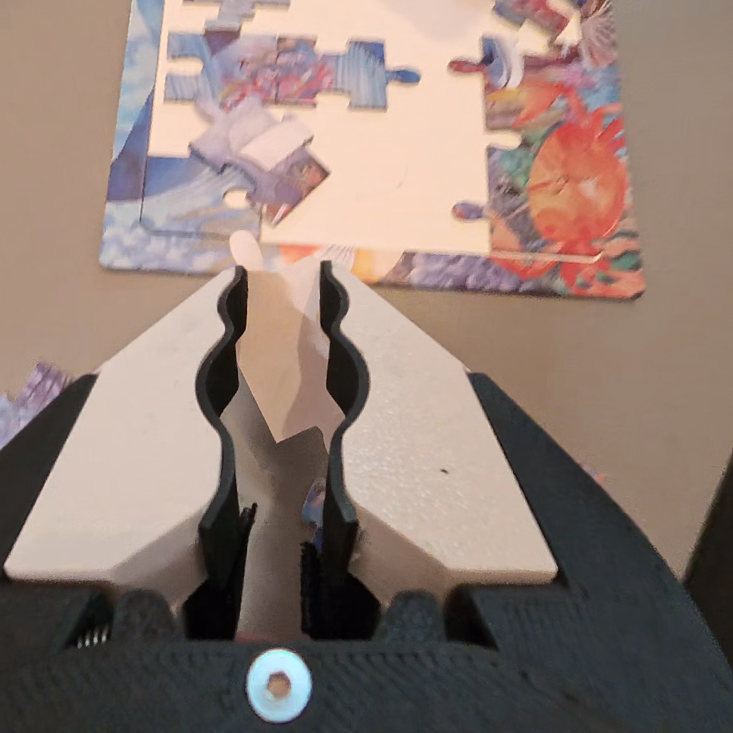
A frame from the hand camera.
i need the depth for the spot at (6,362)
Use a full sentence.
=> Along the camera's viewing axis, the spot at (6,362) is 0.169 m out.
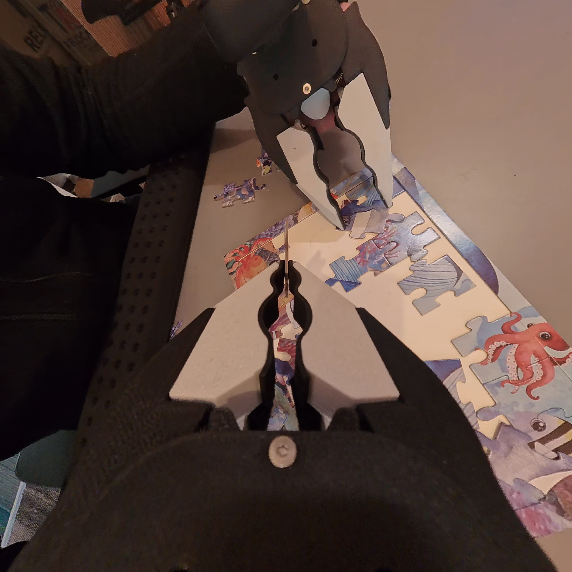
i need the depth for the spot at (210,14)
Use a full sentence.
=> Along the camera's viewing axis, the spot at (210,14) is 0.095 m out.
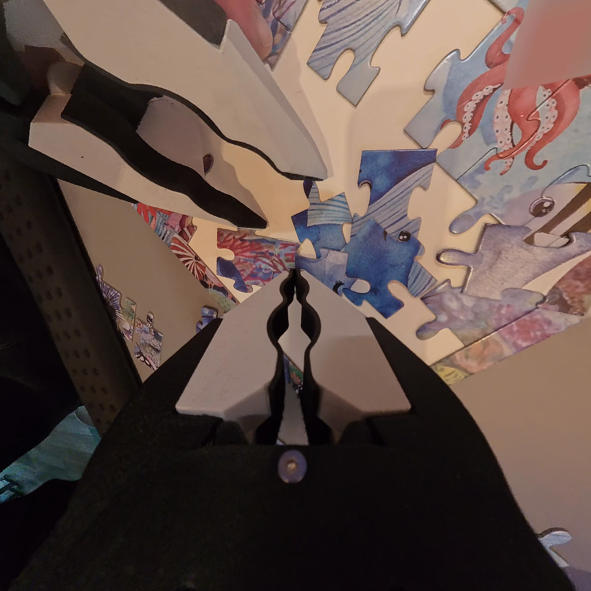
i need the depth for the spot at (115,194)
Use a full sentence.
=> Along the camera's viewing axis, the spot at (115,194) is 0.115 m out.
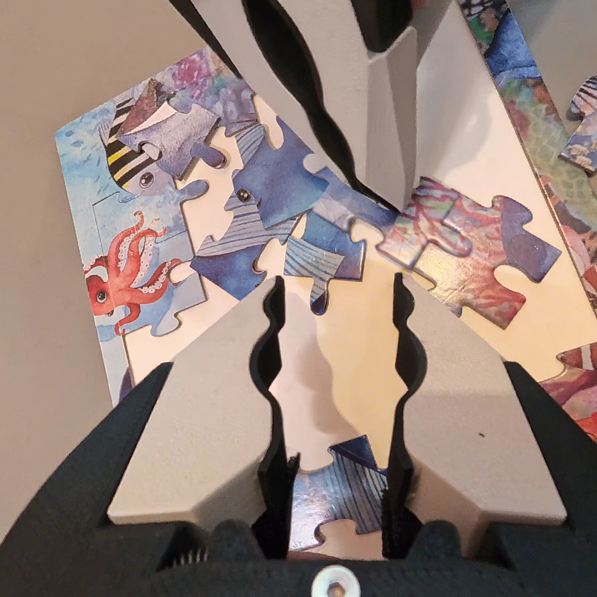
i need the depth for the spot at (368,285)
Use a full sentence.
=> Along the camera's viewing axis, the spot at (368,285) is 0.155 m out.
